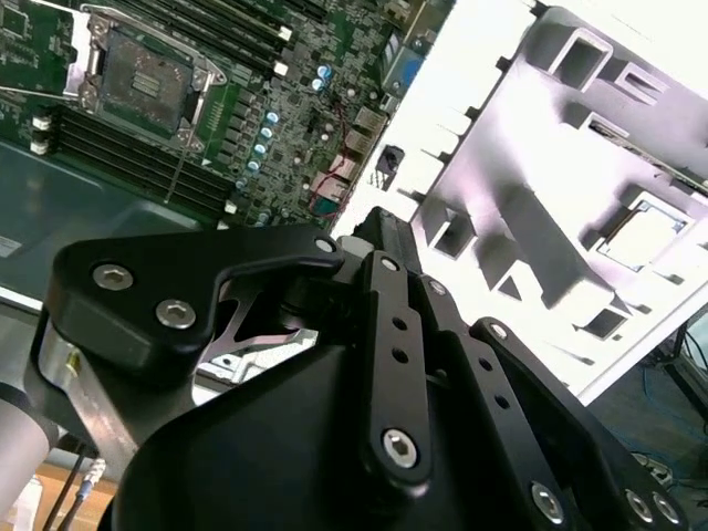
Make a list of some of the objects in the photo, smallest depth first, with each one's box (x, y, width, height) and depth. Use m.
1. small black connector: [376, 145, 29, 46], 0.186 m
2. green computer motherboard: [0, 0, 454, 227], 0.323 m

